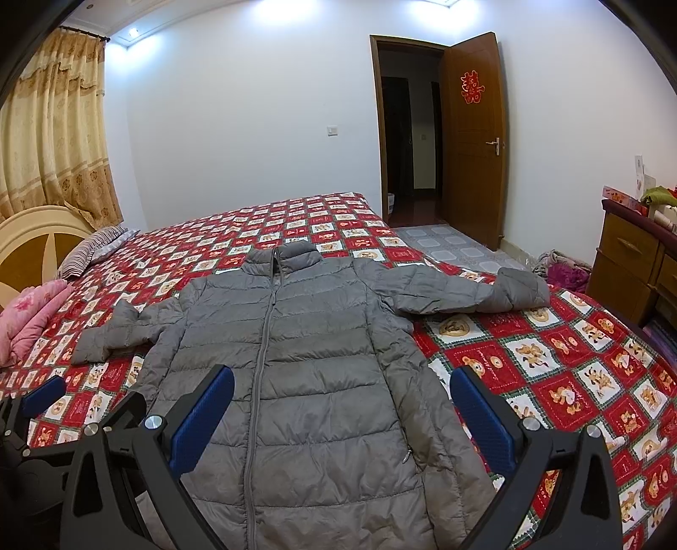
**Question:** Which lies at a shorter distance from the camera: point (202, 421) or point (315, 193)?
**Answer:** point (202, 421)

**Question:** Camera distance of point (251, 293)? (in cm)
**Answer:** about 55 cm

**Question:** Give the depth of point (361, 104) relative to the camera. (in cm)
**Answer:** about 195 cm

**Question:** Which of point (241, 257) and point (391, 102) is at the greater distance from the camera?
**Answer:** point (391, 102)

